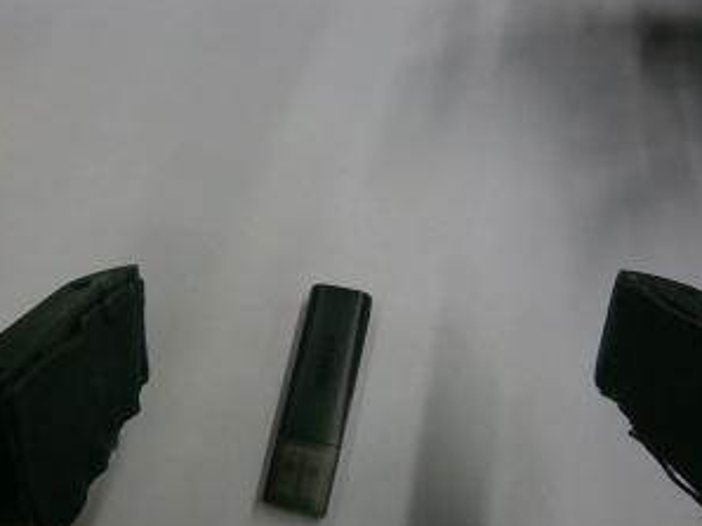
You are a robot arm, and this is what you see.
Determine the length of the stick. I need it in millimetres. 59
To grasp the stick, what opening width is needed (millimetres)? 17
